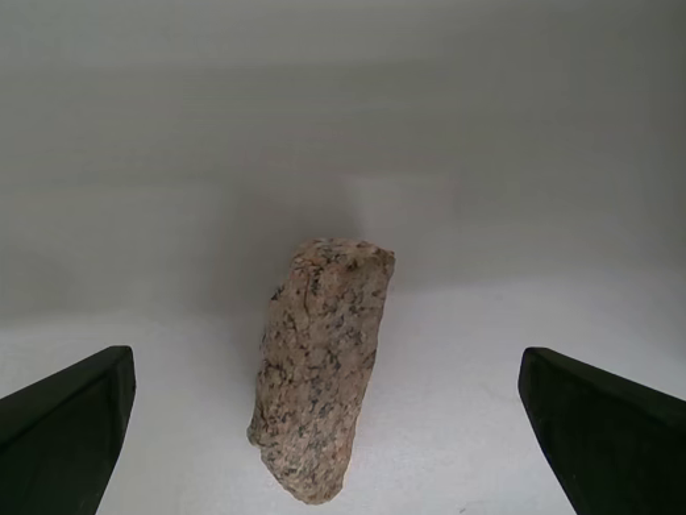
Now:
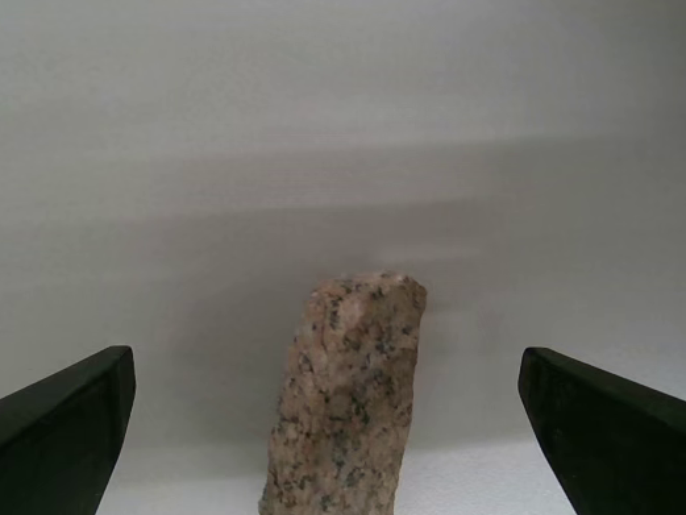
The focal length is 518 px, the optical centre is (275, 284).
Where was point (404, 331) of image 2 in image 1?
[374, 294]
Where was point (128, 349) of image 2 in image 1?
on the gripper
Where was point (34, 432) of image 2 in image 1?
on the gripper
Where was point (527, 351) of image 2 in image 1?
on the gripper
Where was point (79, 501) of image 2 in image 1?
on the gripper
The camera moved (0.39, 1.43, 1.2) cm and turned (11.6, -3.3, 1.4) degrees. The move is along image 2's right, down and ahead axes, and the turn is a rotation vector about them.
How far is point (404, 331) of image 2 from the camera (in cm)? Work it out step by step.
Same point in image 1: (374, 294)
Lens distortion: small
Corrected for the turn = (374, 294) rotated by (-11.6, 3.3, -1.4) degrees = (410, 399)
Parallax in y = 399 - 331 = 68 px
Pixels from centre = 399 - 284 = 115 px
Depth = (focal length * move down - pixels from centre * move ahead) / parallax = (518 * 1.43 - 115 * 1.2) / 68 = (740.74 - 138) / 68 = 602.74 / 68 = 8.9 cm
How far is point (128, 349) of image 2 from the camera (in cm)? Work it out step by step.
Same point in image 1: it moves with the camera, so can't triangulate
Depth ~ 10.6 cm
